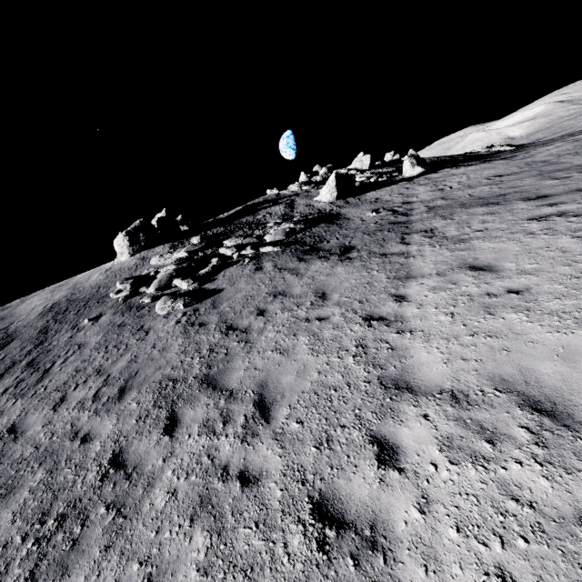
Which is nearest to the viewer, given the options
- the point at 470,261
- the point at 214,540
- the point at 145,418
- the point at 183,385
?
the point at 214,540

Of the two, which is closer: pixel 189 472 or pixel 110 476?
pixel 189 472

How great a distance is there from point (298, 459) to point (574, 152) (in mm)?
19491

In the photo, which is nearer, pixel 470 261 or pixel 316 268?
pixel 470 261

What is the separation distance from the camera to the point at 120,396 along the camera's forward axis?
23.5 feet

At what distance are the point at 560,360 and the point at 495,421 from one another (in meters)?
1.33

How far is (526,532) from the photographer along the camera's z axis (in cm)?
261

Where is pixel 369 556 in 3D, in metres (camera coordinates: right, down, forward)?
(0.80, 2.69, 2.94)

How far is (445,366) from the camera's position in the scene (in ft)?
15.3

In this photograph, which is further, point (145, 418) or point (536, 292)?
point (145, 418)

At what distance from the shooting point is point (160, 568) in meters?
3.53

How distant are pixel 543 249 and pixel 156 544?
8960 millimetres

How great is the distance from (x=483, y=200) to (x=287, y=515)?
42.7 ft

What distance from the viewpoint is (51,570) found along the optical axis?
393 centimetres

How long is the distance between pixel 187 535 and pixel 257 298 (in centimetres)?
699

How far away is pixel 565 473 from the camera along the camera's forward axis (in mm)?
2852

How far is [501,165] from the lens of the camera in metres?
18.0

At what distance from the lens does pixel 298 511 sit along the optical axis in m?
3.57

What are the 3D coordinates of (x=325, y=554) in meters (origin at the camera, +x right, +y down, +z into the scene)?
(0.36, 2.80, 3.09)

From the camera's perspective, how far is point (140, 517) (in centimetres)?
425

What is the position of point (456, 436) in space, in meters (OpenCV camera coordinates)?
(2.06, 1.82, 3.63)

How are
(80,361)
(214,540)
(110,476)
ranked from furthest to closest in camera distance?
(80,361)
(110,476)
(214,540)

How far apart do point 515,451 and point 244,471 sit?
11.4ft
